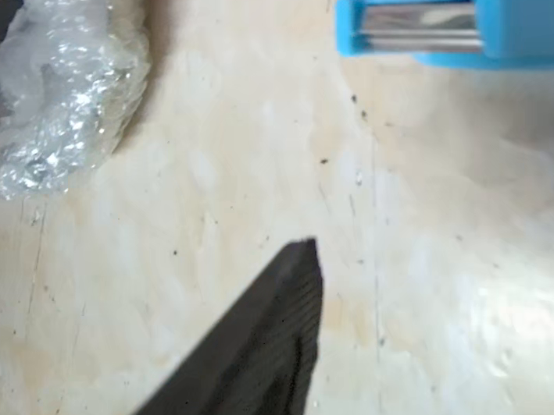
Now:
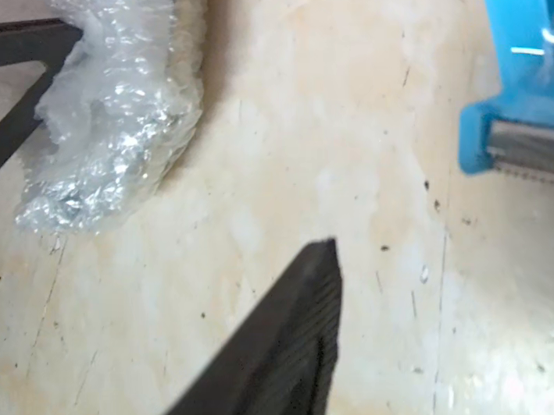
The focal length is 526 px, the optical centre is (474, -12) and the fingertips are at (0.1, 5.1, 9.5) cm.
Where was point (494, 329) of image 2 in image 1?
[419, 212]
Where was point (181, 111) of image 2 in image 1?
[128, 65]
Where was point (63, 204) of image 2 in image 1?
[29, 168]
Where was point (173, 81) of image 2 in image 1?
[115, 37]
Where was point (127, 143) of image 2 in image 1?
[80, 100]
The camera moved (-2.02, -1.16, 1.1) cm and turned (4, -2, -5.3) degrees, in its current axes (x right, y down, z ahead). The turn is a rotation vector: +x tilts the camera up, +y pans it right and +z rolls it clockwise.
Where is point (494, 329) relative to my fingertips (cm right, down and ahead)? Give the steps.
In image 1: (419, 212)
Lens distortion: small
Corrected for the turn = (419, 212) rotated by (-4, 2, 5.3) degrees = (413, 250)
Disparity in x = 413 - 494 = -81 px
Pixels from centre = 413 - 474 = -61 px
Depth = (focal length * move right - pixels from centre * move ahead) / disparity = (526 * (-2.02) - (-61) * 1.1) / (-81) = (-1062.52 - (-67.1)) / (-81) = -995.42 / (-81) = 12.3 cm
Right of the camera: about 0.5 cm
Down from the camera: about 7.5 cm
Offset = (right, down, depth) - fingertips = (0.5, 7.5, 12.3) - (0.1, 5.1, 9.5) = (0.4, 2.4, 2.8) cm
Would closing now pinch that exact spot? no
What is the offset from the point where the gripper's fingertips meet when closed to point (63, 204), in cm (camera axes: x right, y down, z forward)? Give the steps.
In image 1: (29, 168)
Lens distortion: small
Corrected for the turn = (29, 168) rotated by (-4, 2, 5.3) degrees = (34, 163)
Disparity in y = 163 - 204 = -41 px
Pixels from centre = 163 - (-12) = 175 px
Depth = (focal length * move down - pixels from centre * move ahead) / disparity = (526 * (-1.16) - 175 * 1.1) / (-41) = (-610.16 - 192.5) / (-41) = -802.66 / (-41) = 19.6 cm
Right of the camera: about -15.4 cm
Down from the camera: about 7.6 cm
Offset = (right, down, depth) - fingertips = (-15.4, 7.6, 19.6) - (0.1, 5.1, 9.5) = (-15.5, 2.5, 10.1) cm
Would closing now pinch that exact spot? no
